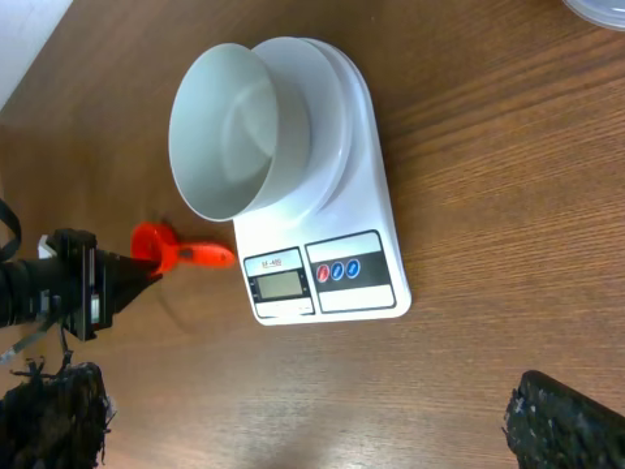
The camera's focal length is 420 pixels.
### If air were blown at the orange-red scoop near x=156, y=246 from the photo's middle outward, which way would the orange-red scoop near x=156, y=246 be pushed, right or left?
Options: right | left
left

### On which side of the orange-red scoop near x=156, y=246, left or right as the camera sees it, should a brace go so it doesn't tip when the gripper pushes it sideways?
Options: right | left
left

